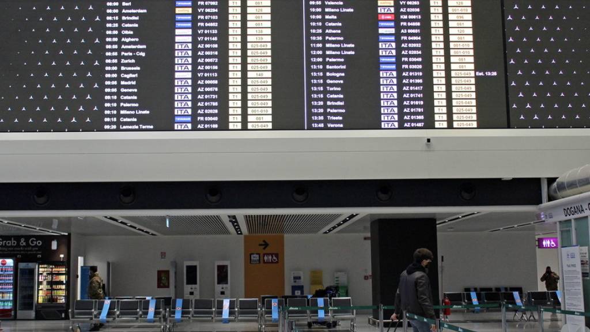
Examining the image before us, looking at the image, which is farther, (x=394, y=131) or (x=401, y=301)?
(x=394, y=131)

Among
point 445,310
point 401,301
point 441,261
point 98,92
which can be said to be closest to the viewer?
point 401,301

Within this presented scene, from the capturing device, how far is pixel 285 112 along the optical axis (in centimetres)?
927

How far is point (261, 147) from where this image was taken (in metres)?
9.42

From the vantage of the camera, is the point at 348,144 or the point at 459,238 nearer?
the point at 348,144

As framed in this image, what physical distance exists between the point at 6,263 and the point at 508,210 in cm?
1431

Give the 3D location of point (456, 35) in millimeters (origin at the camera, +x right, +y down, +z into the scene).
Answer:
(2328, -1879, 9461)

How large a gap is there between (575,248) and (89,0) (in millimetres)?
7715

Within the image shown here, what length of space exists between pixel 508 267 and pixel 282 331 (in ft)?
43.0

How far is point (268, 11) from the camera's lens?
372 inches

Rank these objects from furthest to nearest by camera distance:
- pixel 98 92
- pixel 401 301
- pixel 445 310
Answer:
pixel 445 310, pixel 98 92, pixel 401 301

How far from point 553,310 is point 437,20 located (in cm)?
427

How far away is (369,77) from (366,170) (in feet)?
4.53

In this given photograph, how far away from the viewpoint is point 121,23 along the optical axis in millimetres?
9359

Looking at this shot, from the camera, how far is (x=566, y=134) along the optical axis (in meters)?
9.49

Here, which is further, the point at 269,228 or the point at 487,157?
the point at 269,228

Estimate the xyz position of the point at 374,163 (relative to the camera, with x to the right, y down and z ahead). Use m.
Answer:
(1.17, -0.04, 9.70)

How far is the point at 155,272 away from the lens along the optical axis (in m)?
21.1

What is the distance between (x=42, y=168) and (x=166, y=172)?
1842 millimetres

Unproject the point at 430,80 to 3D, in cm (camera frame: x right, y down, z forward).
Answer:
(193, -122, 940)

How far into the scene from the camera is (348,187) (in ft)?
34.4

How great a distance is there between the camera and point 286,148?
30.9 ft

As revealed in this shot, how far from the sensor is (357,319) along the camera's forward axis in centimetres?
1794
